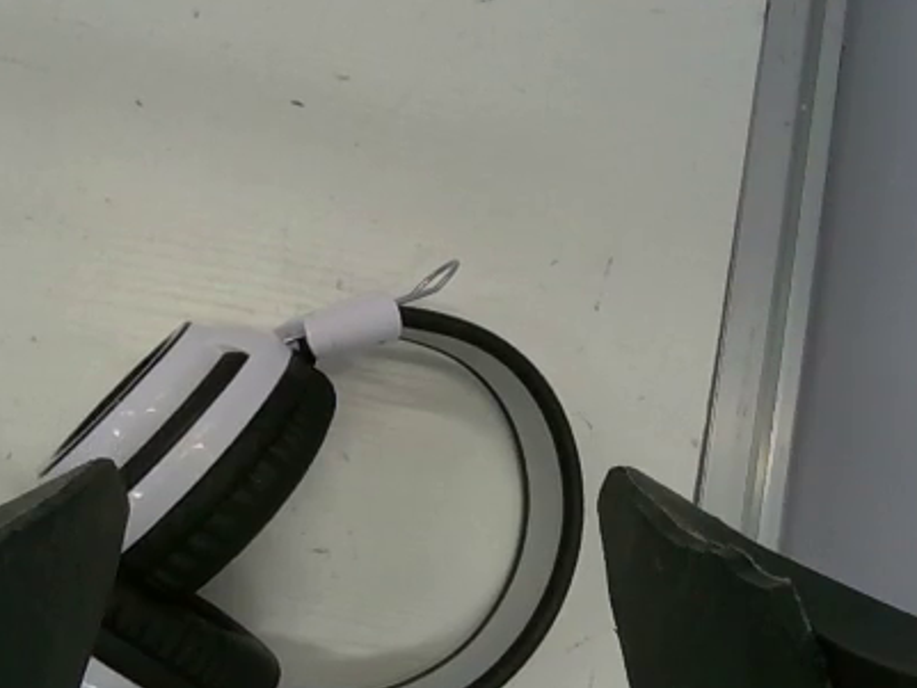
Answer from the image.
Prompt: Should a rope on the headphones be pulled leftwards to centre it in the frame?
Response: no

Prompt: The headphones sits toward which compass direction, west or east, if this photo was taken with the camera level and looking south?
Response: east

